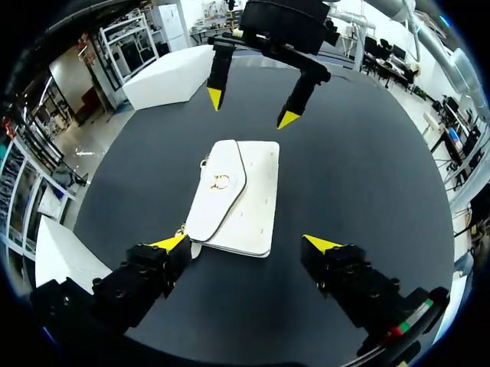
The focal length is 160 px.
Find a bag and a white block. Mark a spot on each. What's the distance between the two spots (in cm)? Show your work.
Bag: pixel (230, 218), depth: about 23.2 cm
White block: pixel (169, 80), depth: about 44.7 cm
Gap across the image: about 48.1 cm
Depth gap = 44.7 - 23.2 = 21.5 cm
Straight-line distance = sqrt(gap across the image^2 + depth gap^2) = sqrt(48.1^2 + 21.5^2) = 52.7 cm
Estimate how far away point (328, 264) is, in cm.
6.8
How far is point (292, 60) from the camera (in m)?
0.138
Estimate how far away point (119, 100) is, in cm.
226.4
